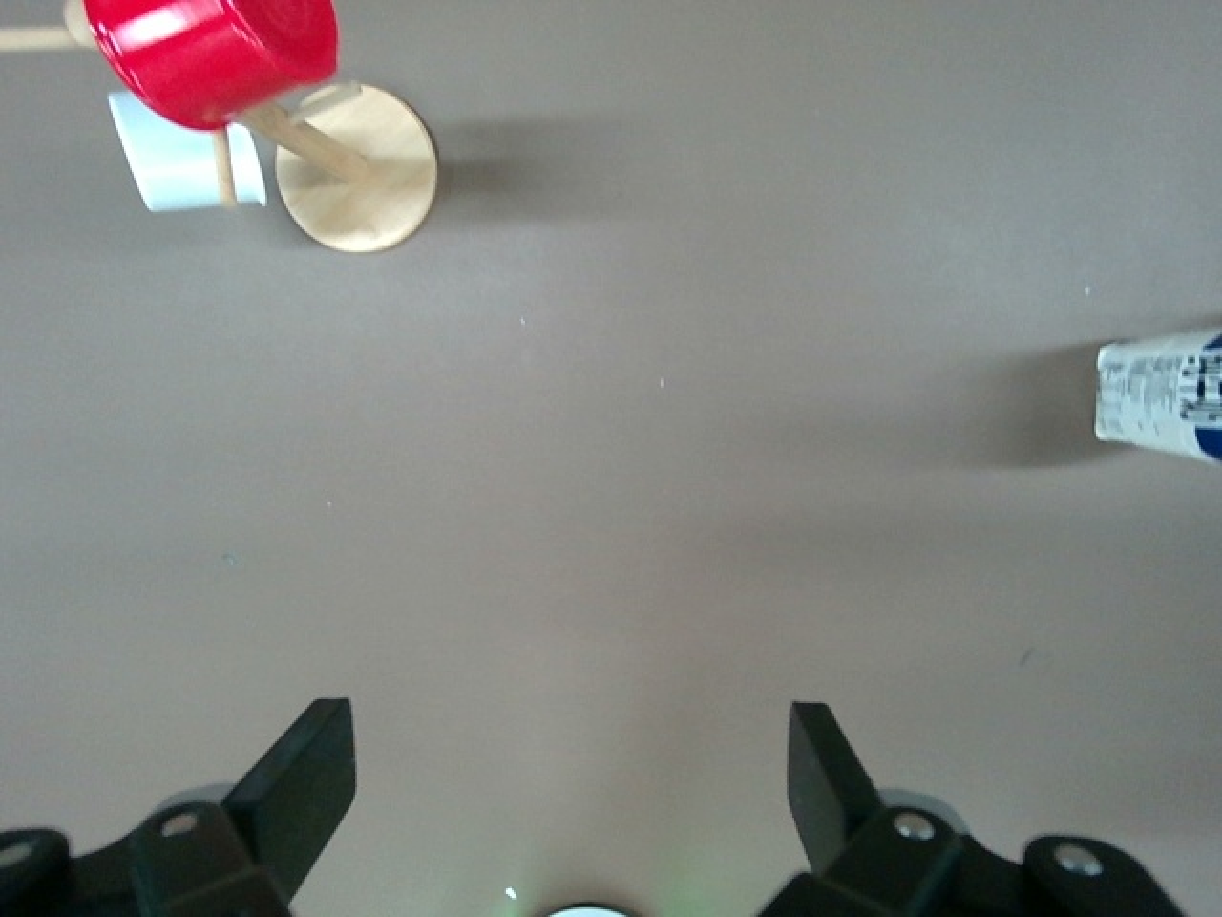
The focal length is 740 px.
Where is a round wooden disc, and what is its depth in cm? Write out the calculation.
Position in the image: (371, 214)
Edges: (294, 217), (428, 135)
Size in the image = √((428 − 294)² + (217 − 135)²) = 157 px
Real size ≈ 12.4 cm
Depth = focal length × real size ÷ size in the image = 740 × 12.4 ÷ 157 = 58.4 cm
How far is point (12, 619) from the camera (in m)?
0.662
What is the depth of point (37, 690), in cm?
67.3
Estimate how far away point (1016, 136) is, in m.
0.562
